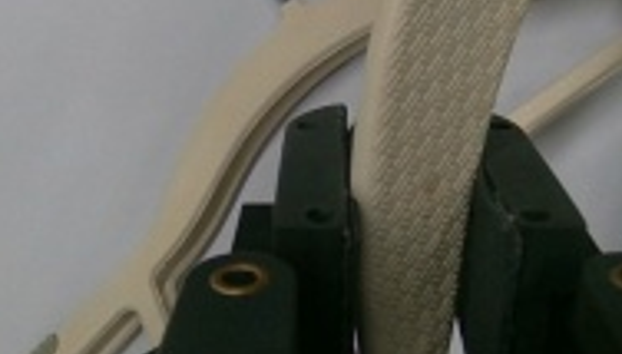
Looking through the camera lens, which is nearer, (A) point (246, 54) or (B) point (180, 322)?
(B) point (180, 322)

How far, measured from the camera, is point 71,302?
20.5cm

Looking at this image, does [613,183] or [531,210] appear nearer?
[531,210]

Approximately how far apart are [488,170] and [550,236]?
0.046 feet

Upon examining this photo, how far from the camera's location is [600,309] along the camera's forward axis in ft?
0.219

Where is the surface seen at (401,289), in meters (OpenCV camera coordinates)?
(0.011, 0.013, 0.085)

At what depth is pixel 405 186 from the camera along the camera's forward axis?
0.081 metres

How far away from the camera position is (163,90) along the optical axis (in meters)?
0.223

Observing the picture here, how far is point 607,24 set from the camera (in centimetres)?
18.4

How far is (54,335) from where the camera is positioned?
197 millimetres

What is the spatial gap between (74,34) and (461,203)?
7.74 inches

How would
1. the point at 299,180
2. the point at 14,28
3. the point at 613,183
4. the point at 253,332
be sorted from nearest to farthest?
the point at 253,332 < the point at 299,180 < the point at 613,183 < the point at 14,28

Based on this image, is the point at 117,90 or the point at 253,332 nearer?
the point at 253,332

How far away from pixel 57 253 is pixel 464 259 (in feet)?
0.517

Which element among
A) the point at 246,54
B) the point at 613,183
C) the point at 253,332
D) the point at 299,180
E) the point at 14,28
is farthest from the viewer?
the point at 14,28

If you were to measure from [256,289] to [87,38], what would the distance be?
0.637ft

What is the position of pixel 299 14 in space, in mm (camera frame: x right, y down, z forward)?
(-3, -48, 211)

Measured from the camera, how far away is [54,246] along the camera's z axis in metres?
0.214

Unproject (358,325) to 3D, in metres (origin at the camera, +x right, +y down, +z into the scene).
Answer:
(0.006, 0.018, 0.087)

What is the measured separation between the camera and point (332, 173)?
0.087 metres

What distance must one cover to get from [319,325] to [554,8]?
0.469ft

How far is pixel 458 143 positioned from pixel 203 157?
0.440 feet

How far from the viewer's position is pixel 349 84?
0.663ft
